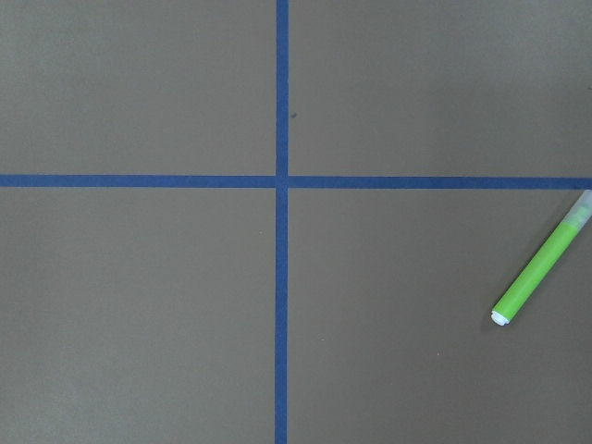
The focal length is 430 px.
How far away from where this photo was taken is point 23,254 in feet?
1.169

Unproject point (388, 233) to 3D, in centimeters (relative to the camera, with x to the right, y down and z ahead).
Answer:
(7.8, 0.8, 35.9)

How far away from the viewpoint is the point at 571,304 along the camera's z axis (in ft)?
1.183

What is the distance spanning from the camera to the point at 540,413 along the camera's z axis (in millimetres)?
360

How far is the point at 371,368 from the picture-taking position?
0.359 meters

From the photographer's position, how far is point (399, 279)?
35.9 cm

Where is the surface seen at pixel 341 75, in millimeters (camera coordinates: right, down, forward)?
(38, -124, 359)

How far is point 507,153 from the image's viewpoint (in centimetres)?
36.0

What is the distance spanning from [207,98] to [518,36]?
0.875 feet

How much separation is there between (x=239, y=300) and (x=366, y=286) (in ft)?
0.352

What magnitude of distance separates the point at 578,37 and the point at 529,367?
0.282 metres

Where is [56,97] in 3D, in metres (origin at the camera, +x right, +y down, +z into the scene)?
(-0.199, -0.105, 0.357)

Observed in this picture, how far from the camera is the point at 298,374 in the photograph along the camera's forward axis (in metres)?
0.358

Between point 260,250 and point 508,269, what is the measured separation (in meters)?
0.209

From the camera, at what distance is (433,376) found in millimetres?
359

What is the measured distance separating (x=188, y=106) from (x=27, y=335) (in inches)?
9.17

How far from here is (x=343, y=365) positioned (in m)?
0.358
